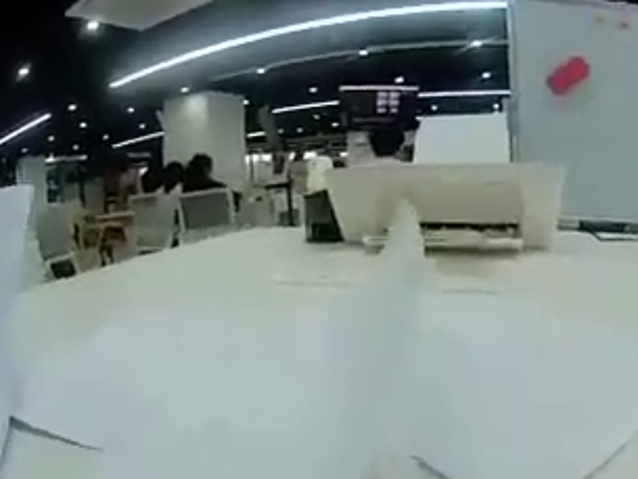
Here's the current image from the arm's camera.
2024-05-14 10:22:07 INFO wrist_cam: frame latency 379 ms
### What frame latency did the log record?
The log recorded a frame latency of 379 ms.

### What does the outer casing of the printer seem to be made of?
It seems to be made of hard plastic.

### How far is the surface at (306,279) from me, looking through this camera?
0.57 meters

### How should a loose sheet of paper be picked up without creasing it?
Grip it lightly near an edge and lift it slowly without bending it sharply.

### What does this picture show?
It shows a pale tabletop with a boxy white machine on it, in a large room with a dark ceiling, bright strip lights, and people sitting in the background.

